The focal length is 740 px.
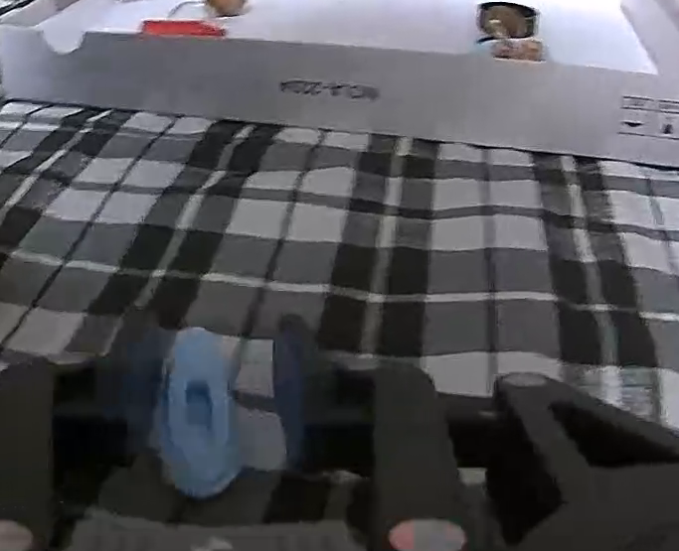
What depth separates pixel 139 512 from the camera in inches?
5.50

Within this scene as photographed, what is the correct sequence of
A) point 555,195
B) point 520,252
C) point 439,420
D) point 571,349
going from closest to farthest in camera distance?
point 439,420, point 571,349, point 520,252, point 555,195

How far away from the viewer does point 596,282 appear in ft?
0.672

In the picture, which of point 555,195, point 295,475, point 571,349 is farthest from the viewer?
point 555,195

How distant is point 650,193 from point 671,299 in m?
0.057

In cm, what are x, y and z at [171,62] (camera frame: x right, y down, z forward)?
(-6.4, -8.2, 27.3)

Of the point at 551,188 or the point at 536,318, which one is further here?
the point at 551,188

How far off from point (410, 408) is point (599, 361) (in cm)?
10.8

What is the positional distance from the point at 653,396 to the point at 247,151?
0.163 metres

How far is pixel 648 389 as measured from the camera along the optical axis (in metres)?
0.173

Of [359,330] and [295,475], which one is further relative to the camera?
[359,330]

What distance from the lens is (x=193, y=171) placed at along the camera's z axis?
0.253 meters

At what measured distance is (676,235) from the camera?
22.8cm

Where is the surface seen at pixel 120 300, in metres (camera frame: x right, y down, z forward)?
(-0.060, 0.008, 0.198)

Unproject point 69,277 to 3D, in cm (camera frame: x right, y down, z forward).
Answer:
(-7.8, 0.2, 20.5)

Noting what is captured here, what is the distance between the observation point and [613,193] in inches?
9.55

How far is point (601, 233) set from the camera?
0.225 m

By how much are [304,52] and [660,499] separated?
0.740 ft

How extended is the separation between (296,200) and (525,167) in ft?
0.272

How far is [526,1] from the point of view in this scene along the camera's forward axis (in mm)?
409

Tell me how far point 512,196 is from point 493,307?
58mm

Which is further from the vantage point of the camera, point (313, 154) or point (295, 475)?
point (313, 154)

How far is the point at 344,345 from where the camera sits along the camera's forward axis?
0.608 feet
